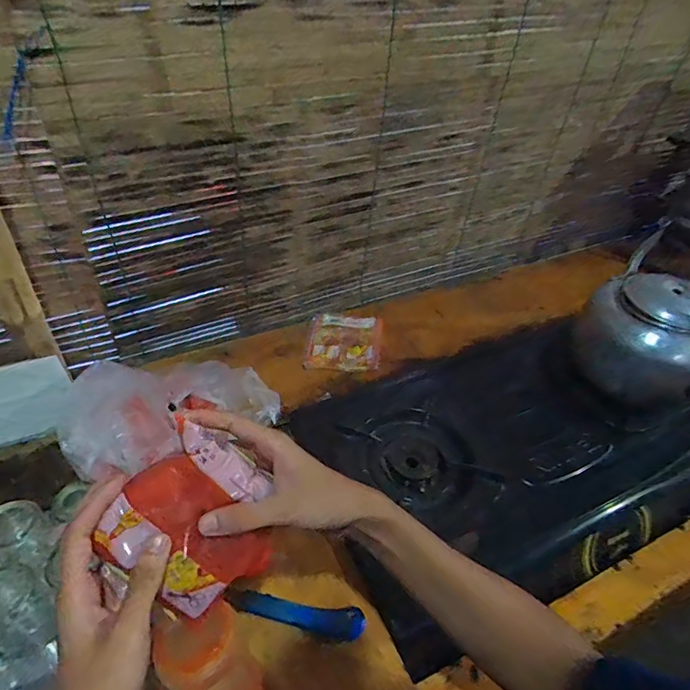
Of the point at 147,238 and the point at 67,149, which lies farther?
the point at 147,238

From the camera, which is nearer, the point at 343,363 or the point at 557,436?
the point at 557,436

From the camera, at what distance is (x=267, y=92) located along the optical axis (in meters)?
0.67

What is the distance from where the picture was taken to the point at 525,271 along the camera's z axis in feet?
3.70

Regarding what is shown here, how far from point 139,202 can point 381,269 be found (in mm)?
512

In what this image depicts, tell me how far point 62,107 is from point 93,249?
0.630 feet

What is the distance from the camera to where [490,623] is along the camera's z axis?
1.247 ft

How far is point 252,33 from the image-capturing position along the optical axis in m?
0.61

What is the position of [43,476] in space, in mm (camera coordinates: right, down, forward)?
(-435, 190, 676)

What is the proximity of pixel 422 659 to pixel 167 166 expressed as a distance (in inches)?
28.87

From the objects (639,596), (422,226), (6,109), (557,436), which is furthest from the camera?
(422,226)

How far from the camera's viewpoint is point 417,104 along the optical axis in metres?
0.80

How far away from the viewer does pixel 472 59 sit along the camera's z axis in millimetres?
768

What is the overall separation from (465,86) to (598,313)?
44.5 centimetres

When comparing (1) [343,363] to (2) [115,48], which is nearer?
(2) [115,48]

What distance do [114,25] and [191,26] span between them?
0.09 meters

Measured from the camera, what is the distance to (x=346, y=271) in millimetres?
963

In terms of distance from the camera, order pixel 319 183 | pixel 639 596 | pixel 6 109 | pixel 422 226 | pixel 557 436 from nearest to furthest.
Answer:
pixel 6 109 → pixel 639 596 → pixel 557 436 → pixel 319 183 → pixel 422 226

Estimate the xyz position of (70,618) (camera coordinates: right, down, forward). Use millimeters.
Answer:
(-168, 168, 286)

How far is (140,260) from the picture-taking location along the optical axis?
0.73 meters

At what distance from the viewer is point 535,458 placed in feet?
2.29

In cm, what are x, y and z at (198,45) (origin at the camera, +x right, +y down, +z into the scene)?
(-18.5, -37.9, 59.3)

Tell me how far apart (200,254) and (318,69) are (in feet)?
1.10
